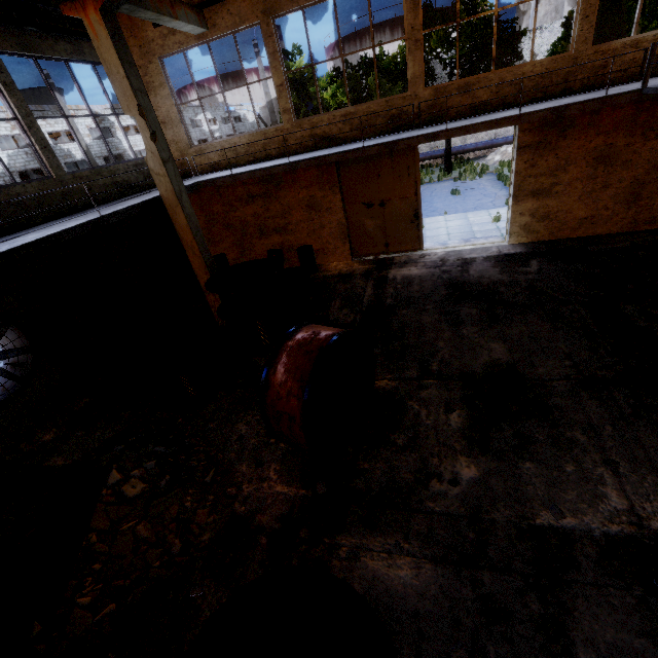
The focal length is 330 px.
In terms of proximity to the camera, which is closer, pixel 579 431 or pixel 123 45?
pixel 579 431

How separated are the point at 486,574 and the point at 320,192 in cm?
1143

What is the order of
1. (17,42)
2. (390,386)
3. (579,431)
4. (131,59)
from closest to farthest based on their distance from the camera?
1. (579,431)
2. (390,386)
3. (131,59)
4. (17,42)

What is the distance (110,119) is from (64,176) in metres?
36.0

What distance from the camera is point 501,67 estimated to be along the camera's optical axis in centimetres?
2078

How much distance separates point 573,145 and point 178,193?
440 inches

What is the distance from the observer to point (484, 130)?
7898 millimetres

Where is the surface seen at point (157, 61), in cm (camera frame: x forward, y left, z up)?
(1075, 559, 875)

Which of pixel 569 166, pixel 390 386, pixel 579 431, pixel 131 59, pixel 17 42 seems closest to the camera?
pixel 579 431

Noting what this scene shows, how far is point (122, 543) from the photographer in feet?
16.0

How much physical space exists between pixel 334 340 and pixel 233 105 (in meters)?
68.3

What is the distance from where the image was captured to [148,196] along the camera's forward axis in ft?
28.7

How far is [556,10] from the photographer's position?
30.8 metres

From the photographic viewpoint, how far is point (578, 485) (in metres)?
4.45

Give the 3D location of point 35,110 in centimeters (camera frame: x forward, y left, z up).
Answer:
(2819, 2515, 1872)

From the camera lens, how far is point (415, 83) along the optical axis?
959 centimetres

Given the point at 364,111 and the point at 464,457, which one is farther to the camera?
the point at 364,111

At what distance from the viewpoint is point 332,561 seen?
4270 mm

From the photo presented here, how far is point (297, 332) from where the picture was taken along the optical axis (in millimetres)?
5258

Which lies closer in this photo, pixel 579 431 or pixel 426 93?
pixel 579 431

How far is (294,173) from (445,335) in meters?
8.00

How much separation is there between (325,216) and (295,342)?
8560mm

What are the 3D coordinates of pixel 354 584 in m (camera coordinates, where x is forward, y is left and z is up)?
(4.02, -0.31, -3.12)
